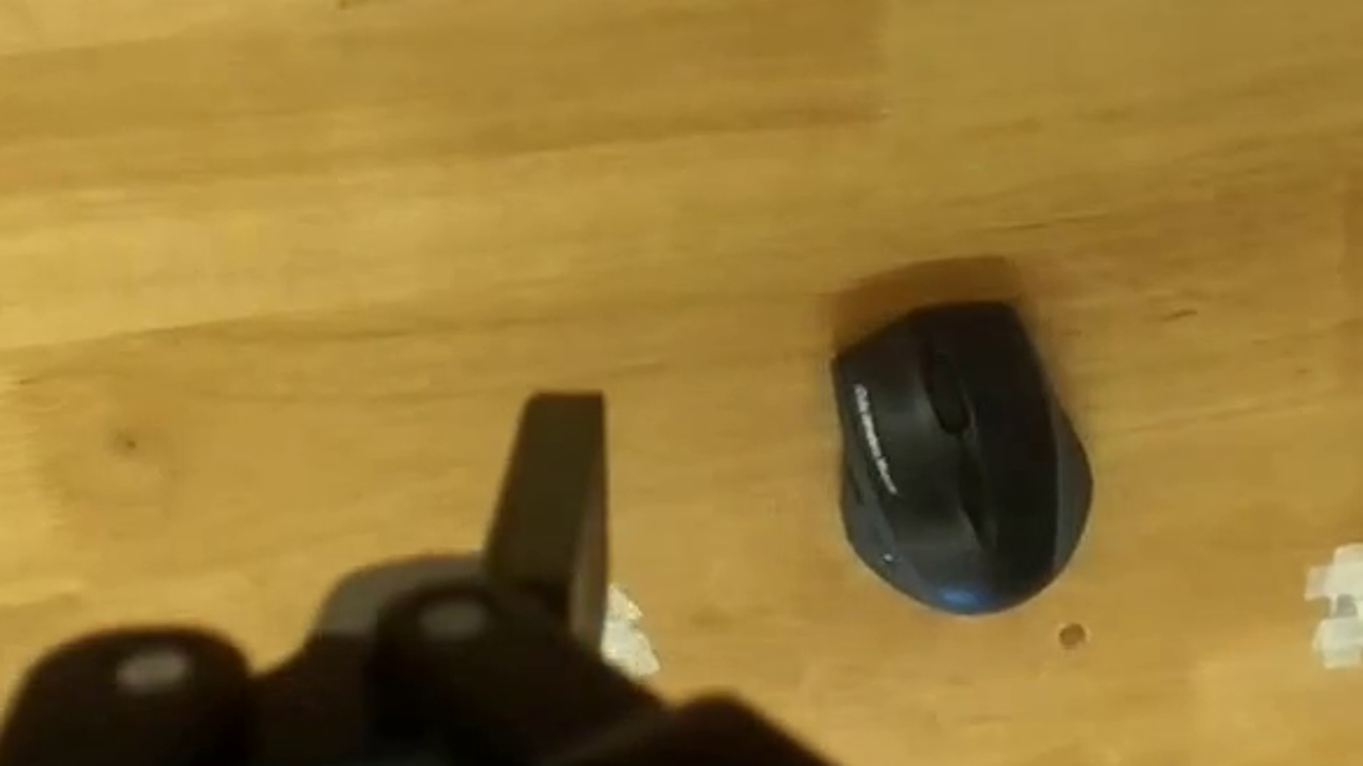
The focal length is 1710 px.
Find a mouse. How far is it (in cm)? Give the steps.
Location: (965, 492)
Edges: (843, 466), (1082, 451)
Size in pixels = sqrt((1082 - 843)^2 + (466 - 451)^2) = 239 px
Physical size ≈ 7.1 cm
Depth = focal length * physical size / size in pixels = 1710 * 7.1 / 239 = 50.8 cm
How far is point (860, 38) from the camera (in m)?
0.44
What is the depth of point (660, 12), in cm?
43.0
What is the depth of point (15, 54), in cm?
41.2
